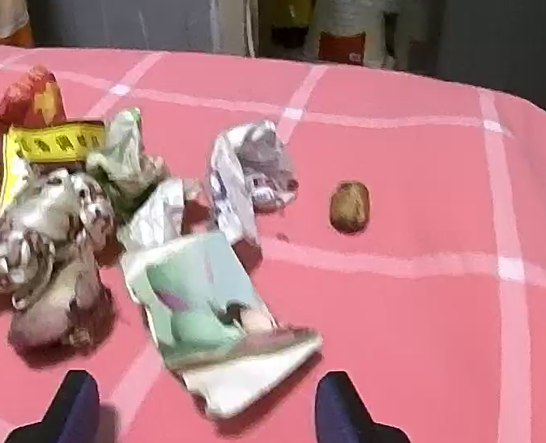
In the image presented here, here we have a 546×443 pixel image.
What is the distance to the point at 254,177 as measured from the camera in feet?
0.63

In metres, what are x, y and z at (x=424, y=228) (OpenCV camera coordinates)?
(0.057, 0.002, 0.181)

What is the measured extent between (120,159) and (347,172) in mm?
98

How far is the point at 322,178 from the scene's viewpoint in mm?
216

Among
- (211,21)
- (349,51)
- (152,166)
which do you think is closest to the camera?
(152,166)

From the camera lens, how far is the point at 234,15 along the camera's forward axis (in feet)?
2.10

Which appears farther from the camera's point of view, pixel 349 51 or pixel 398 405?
pixel 349 51

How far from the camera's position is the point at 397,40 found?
4.591 ft

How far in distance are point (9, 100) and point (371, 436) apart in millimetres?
200

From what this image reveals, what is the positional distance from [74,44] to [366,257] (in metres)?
0.66

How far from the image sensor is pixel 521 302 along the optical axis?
14.4cm

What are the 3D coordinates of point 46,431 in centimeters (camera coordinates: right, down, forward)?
(-4.2, 4.0, 8.2)

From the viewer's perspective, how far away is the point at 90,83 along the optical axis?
0.28 meters

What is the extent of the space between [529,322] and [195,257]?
0.10m

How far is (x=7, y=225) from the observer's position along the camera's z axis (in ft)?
0.49

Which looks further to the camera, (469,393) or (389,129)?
(389,129)

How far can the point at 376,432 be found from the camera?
90 millimetres
